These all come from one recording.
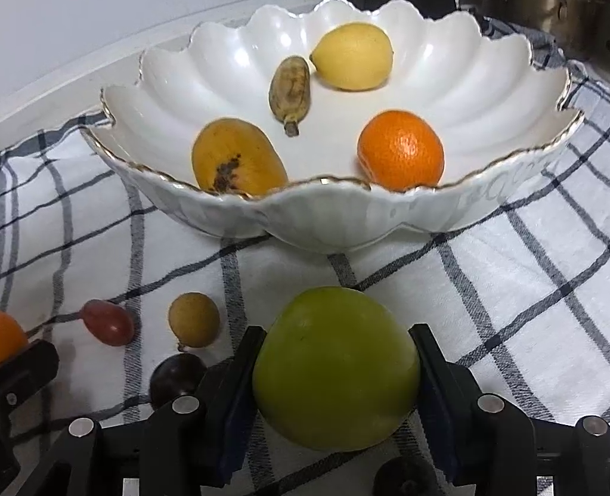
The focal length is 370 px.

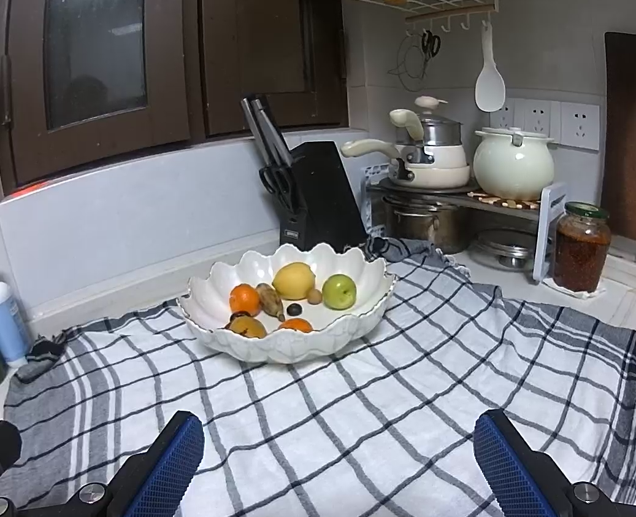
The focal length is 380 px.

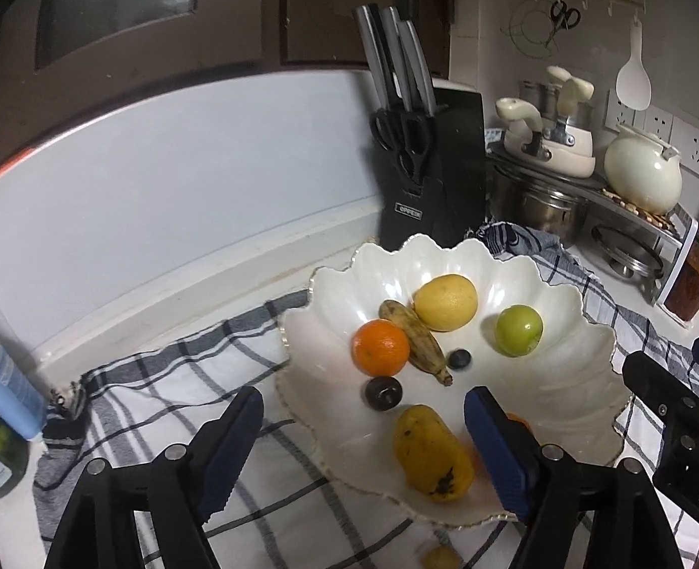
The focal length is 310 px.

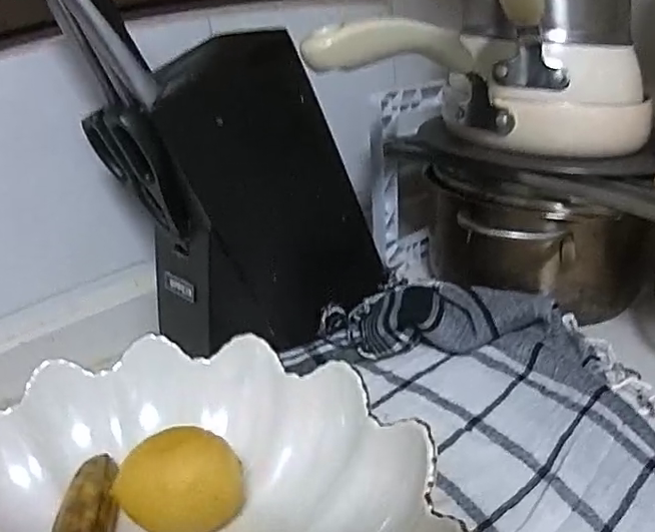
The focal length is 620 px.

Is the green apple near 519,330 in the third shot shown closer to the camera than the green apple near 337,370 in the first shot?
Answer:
No
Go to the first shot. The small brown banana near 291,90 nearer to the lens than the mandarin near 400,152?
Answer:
No
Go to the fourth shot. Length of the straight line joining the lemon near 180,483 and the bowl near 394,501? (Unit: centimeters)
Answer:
~10.4 centimetres
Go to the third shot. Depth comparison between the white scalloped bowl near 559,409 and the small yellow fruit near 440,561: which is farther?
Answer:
The white scalloped bowl
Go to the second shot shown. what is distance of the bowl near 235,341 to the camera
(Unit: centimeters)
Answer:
~37.8 centimetres
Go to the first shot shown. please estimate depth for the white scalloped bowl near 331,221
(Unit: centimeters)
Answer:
~11.8 centimetres
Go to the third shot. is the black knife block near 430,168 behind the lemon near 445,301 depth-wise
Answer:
Yes
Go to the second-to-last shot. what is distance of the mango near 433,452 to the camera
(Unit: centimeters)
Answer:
~15.8 centimetres
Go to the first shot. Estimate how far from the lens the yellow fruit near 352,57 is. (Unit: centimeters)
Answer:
~24.7 centimetres
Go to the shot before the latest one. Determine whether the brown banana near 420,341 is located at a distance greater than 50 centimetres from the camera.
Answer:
No
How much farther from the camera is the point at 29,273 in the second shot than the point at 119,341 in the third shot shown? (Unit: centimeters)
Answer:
22.9 centimetres
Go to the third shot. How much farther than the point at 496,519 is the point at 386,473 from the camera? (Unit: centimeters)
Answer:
~5.5 centimetres
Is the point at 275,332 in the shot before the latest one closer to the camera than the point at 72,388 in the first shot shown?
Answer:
No
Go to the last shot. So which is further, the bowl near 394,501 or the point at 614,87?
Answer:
The point at 614,87
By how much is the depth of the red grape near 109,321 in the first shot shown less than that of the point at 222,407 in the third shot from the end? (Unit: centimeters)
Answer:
21.9 centimetres
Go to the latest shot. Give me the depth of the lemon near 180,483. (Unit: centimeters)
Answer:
~28.0 centimetres
